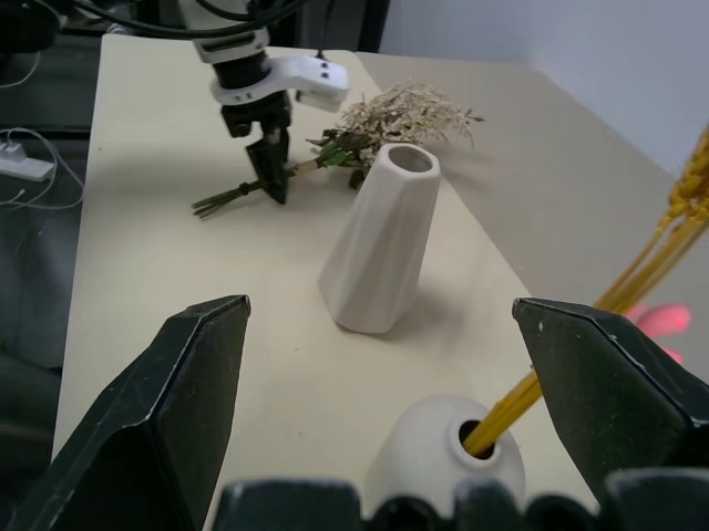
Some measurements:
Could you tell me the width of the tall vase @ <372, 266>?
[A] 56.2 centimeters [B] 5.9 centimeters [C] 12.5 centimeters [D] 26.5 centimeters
B

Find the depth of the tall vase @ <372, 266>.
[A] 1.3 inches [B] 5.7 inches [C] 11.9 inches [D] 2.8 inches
C

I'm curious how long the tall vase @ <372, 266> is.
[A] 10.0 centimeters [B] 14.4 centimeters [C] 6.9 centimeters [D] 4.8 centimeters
B

